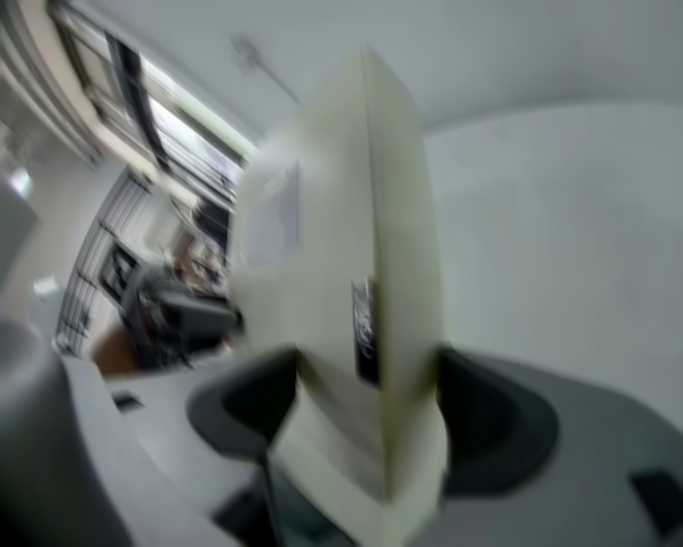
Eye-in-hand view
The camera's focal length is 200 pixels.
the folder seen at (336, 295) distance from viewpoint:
10.4 cm.
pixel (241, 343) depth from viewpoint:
16.9 cm.
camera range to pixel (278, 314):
13.8 cm.
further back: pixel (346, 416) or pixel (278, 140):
Pixel (278, 140).
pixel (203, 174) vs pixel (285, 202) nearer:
Pixel (285, 202).
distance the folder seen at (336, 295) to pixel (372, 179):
6.1 cm.
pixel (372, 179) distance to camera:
8.9 cm.
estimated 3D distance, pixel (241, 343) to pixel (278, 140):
18.2 cm.
